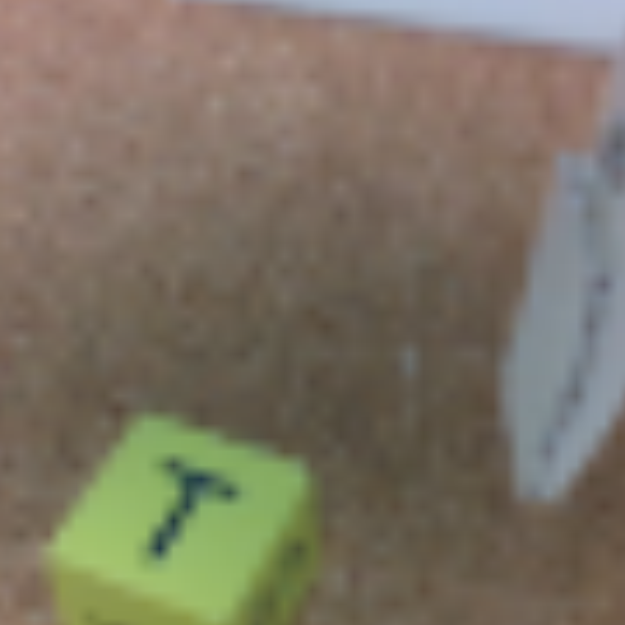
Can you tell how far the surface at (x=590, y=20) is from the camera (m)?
About 0.385m.
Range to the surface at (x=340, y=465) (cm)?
Approximately 29.6cm.
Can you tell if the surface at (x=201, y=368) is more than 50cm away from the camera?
No
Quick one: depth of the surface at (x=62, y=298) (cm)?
32.6cm, roughly.
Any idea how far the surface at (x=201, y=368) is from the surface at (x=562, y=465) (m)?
Looks like 0.140m.
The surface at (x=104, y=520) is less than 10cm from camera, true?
No
